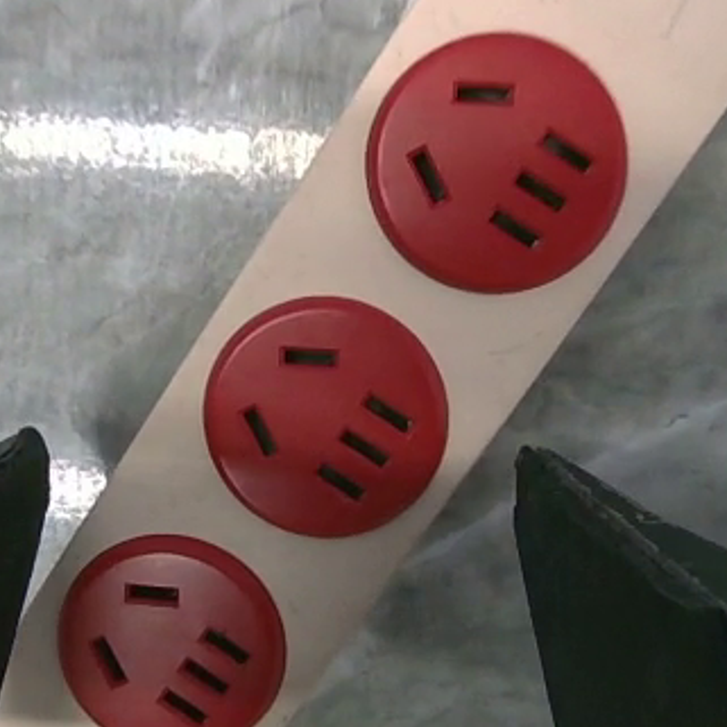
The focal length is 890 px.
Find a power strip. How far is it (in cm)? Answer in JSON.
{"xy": [499, 173], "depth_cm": 12.5}
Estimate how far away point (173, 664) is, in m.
0.139
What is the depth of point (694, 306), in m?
0.155
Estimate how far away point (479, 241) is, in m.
0.126
